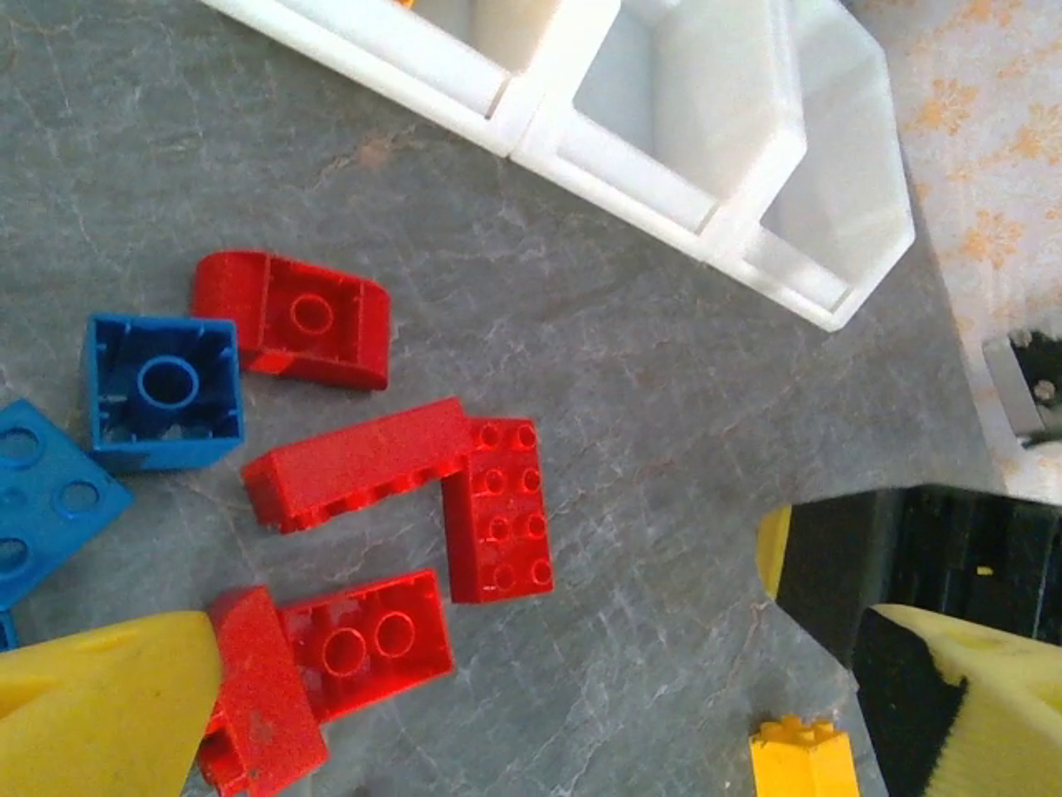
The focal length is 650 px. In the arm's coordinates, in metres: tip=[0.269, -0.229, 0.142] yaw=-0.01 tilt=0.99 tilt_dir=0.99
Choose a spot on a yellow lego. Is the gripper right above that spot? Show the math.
Yellow lego: at (800, 762)
Spot straight below the gripper: (295, 634)
Offset right in the picture ≈ 0.228 m
Offset up in the picture ≈ -0.058 m
Picture right, in the arm's axes = (cos(yaw), sin(yaw)) = (cos(-0.01), sin(-0.01)) = (1.000, -0.010)
Picture up, in the arm's axes = (-sin(yaw), cos(yaw)) = (0.010, 1.000)
Move = offset right × picture right + offset up × picture up = 0.228 × (1.000, -0.010) + (-0.058) × (0.010, 1.000) = (0.227, -0.060) m
New position = tip + move = (0.269, -0.229) + (0.227, -0.060) = (0.496, -0.289) m
Length of the move = √(0.227² + (-0.060)²) = 0.235 m
Lined up (within 0.02 m)? 0.235 ≥ 0.02, so no
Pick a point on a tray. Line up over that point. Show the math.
Tray: at (730, 249)
Spot straight below the gripper: (295, 634)
Offset right in the picture ≈ 0.194 m
Offset up in the picture ≈ 0.176 m
Picture right, in the arm's axes = (cos(yaw), sin(yaw)) = (cos(-0.01), sin(-0.01)) = (1.000, -0.010)
Picture up, in the arm's axes = (-sin(yaw), cos(yaw)) = (0.010, 1.000)
Move = offset right × picture right + offset up × picture up = 0.194 × (1.000, -0.010) + 0.176 × (0.010, 1.000) = (0.196, 0.174) m
New position = tip + move = (0.269, -0.229) + (0.196, 0.174) = (0.465, -0.055) m
Length of the move = √(0.196² + 0.174²) = 0.262 m
Lined up already (within 0.02 m)? 0.262 ≥ 0.02, so no
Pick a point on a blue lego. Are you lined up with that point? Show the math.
Blue lego: at (163, 391)
Spot straight below the gripper: (295, 634)
Offset right in the picture ≈ -0.040 m
Offset up in the picture ≈ 0.058 m
Picture right, in the arm's axes = (cos(yaw), sin(yaw)) = (cos(-0.01), sin(-0.01)) = (1.000, -0.010)
Picture up, in the arm's axes = (-sin(yaw), cos(yaw)) = (0.010, 1.000)
Move = offset right × picture right + offset up × picture up = -0.040 × (1.000, -0.010) + 0.058 × (0.010, 1.000) = (-0.039, 0.058) m
New position = tip + move = (0.269, -0.229) + (-0.039, 0.058) = (0.230, -0.171) m
Length of the move = √((-0.039)² + 0.058²) = 0.070 m
Lined up (within 0.02 m)? 0.070 ≥ 0.02, so no
